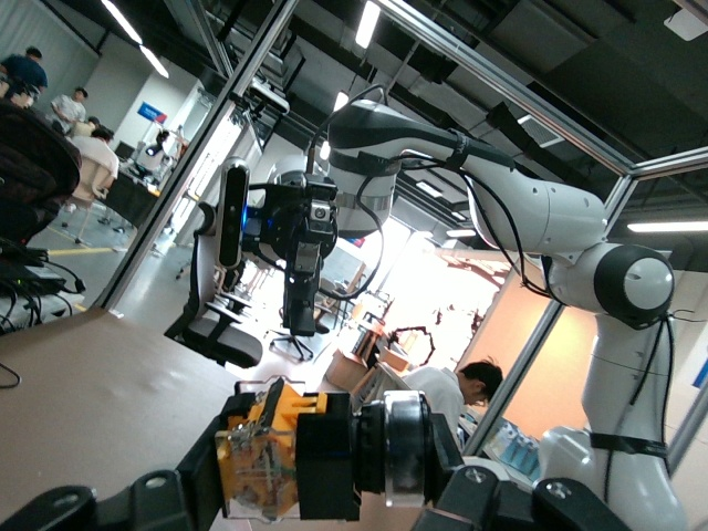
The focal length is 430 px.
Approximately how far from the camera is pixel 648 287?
0.609 meters

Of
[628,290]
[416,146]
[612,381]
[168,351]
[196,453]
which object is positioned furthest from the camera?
[168,351]

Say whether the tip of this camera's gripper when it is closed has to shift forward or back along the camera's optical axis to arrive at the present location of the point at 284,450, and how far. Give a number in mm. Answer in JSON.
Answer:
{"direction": "back", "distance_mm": 37}

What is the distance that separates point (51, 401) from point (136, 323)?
56.3 centimetres

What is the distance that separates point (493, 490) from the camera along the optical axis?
0.105 m

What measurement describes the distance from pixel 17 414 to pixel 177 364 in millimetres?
499

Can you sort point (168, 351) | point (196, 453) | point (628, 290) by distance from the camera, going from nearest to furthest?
point (196, 453), point (628, 290), point (168, 351)

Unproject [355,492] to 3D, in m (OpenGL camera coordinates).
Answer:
(-0.001, -0.068, -0.131)

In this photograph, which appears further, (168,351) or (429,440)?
(168,351)

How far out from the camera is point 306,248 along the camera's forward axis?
18.34 inches

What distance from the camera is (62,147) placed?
1239 millimetres

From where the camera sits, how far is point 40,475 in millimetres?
575

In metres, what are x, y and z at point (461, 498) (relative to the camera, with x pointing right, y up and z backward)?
(0.025, -0.055, -0.102)

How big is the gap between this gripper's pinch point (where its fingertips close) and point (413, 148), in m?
0.440

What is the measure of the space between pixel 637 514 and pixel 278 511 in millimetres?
689

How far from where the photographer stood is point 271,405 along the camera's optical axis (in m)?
0.138

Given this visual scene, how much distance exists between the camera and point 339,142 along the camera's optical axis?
52.9 cm

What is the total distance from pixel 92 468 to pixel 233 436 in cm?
66.5

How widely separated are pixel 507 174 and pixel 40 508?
0.571 meters

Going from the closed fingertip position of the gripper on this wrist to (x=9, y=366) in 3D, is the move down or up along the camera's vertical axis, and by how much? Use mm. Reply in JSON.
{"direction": "down", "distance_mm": 109}

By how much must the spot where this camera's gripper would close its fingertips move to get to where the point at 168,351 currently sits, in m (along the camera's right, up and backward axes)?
(-0.522, -0.166, -1.040)

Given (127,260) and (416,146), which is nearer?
(416,146)

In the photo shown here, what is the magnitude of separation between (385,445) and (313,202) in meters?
0.356

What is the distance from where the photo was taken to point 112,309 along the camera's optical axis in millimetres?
1255

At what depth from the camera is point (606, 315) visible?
0.690 m

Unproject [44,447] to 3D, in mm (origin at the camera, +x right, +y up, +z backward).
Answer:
(-458, -260, -623)

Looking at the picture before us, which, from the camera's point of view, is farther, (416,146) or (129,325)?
(129,325)
